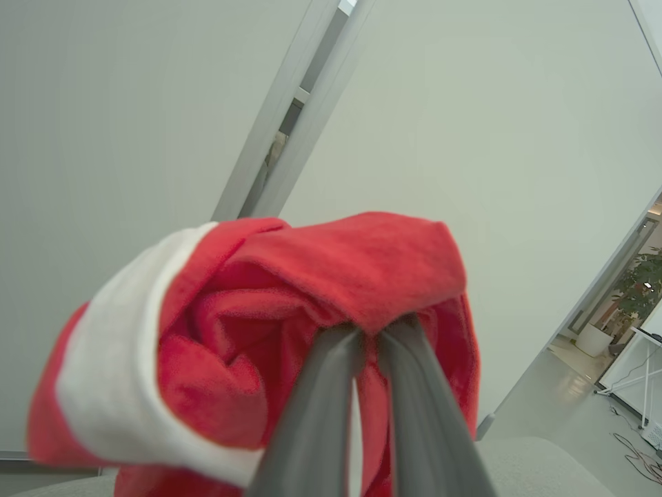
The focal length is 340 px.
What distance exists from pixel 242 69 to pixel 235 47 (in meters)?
0.025

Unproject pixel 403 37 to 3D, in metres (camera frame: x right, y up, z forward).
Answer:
(0.105, 0.303, 0.473)

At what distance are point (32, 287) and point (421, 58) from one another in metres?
0.626

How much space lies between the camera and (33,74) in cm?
37.0

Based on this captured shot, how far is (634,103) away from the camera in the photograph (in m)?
0.691

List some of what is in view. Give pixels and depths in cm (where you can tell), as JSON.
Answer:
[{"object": "pale wall", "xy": [503, 137], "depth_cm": 61.2}, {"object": "seat", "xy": [536, 472], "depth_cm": 60.4}, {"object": "garment", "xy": [344, 269]}, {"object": "broad white band", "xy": [99, 359]}]

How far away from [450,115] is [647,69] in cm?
52.6

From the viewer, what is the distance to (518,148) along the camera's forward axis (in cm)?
63.7

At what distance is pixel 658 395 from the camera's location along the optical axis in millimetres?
2536

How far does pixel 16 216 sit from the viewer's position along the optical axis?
1.383ft

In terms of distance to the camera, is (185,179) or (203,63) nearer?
(203,63)

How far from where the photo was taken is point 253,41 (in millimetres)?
424

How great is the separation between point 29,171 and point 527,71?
2.463 ft

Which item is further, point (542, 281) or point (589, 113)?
point (542, 281)

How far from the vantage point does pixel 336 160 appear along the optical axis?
526 mm

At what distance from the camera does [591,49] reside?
1.945 feet

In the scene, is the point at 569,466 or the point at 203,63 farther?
the point at 569,466

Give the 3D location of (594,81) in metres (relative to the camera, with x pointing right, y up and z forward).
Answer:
(0.532, 0.340, 0.629)
